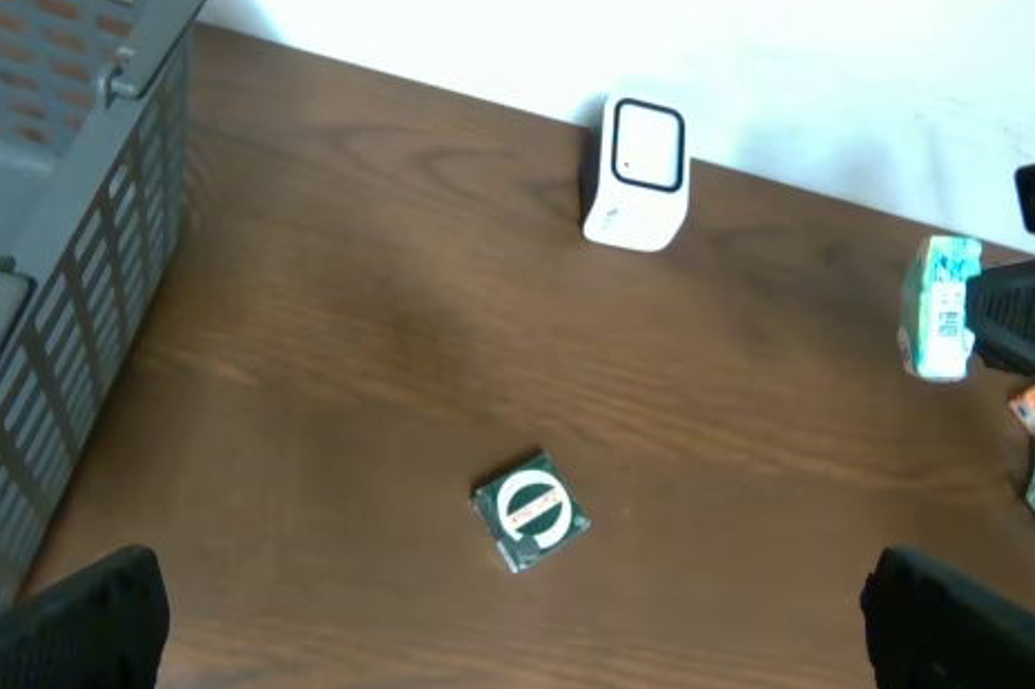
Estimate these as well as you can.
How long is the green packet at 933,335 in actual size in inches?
3.0
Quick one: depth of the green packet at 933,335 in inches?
15.1
